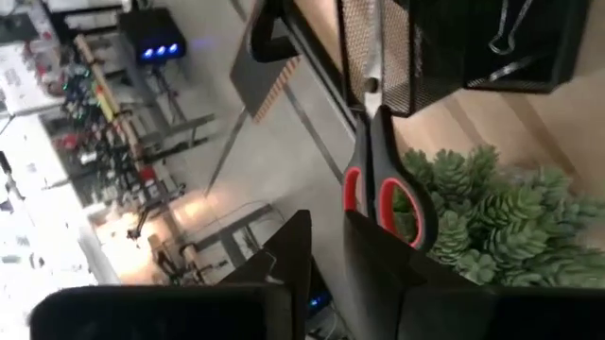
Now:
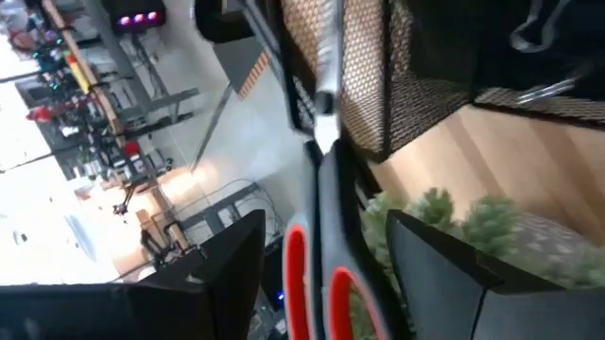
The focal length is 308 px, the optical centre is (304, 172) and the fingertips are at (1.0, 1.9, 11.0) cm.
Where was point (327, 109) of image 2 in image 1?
[374, 89]
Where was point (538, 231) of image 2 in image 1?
[516, 174]
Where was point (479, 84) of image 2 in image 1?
[468, 78]
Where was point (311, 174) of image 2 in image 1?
[363, 133]
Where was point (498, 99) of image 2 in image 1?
[482, 84]
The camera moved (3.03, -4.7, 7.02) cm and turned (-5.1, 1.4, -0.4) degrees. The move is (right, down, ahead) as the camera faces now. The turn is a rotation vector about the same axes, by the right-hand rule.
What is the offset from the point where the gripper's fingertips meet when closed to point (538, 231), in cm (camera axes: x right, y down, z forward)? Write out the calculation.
Same point in image 1: (516, 174)
Lens distortion: small
Corrected for the turn = (516, 174) rotated by (5.1, -1.4, 0.4) degrees = (506, 148)
Parallax in y = 148 - 231 = -83 px
Pixels from centre = 148 - 172 = -24 px
Depth = (focal length × move down - pixels from centre × move ahead) / parallax = (308 × (-4.7) - (-24) × 7.02) / (-83) = (-1447.6 - (-168.48)) / (-83) = -1279.12 / (-83) = 15.4 cm
Right of the camera ≈ 11.9 cm
Down from the camera ≈ 3.0 cm
Offset = (right, down, depth) - fingertips = (11.9, 3.0, 15.4) - (1.0, 1.9, 11.0) = (10.9, 1.1, 4.4) cm
Between the fingers? no
